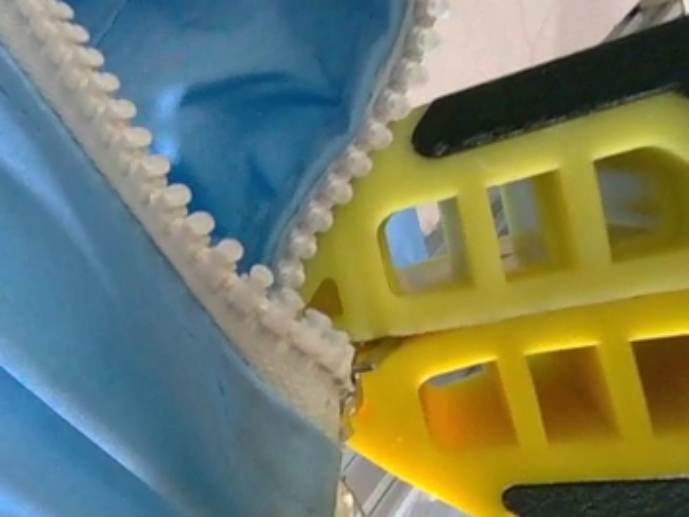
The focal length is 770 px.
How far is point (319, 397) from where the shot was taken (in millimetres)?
85

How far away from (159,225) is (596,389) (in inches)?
2.01

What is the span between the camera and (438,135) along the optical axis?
8.4 centimetres

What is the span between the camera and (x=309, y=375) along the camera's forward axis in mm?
86

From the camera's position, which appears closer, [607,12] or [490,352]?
[490,352]

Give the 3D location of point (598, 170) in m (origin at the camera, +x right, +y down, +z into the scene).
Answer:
(0.026, -0.009, 0.083)

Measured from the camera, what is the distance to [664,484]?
0.083 m

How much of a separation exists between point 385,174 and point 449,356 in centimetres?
2.2

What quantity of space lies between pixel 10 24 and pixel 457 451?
0.070m

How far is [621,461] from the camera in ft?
0.274

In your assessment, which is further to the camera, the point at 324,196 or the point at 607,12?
the point at 607,12

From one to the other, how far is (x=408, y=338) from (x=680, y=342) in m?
0.029

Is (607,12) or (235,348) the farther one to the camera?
(607,12)

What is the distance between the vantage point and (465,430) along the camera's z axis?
0.301 ft

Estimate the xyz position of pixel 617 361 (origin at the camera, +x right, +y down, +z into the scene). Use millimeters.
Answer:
(28, 11, 82)

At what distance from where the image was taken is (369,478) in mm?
350

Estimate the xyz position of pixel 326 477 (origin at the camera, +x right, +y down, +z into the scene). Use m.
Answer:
(-0.002, 0.024, 0.084)

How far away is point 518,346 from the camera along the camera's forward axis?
86mm

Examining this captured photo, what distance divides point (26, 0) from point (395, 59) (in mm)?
42

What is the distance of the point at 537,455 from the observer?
8.7cm

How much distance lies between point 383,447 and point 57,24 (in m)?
0.062
